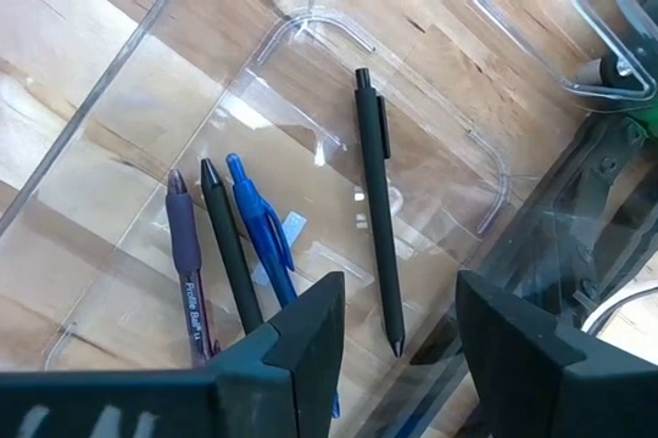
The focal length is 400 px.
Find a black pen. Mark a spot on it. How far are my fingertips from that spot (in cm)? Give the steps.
Where the fingertips would meet: at (407, 288), depth ≈ 10.9 cm
Black pen: at (377, 208), depth ≈ 19.7 cm
Ahead = object depth − fingertip depth = 19.7 − 10.9 = 8.8 cm
Right of the fingertips ≈ -0.6 cm
Down from the fingertips ≈ -2.5 cm
Distance = √(ahead² + right² + down²) = √(8.8² + (-0.6)² + (-2.5)²) = 9.2 cm
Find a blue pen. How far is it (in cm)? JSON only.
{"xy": [257, 231], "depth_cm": 18.4}
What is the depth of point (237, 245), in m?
0.184
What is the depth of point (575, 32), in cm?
21.4
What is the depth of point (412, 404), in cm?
21.5
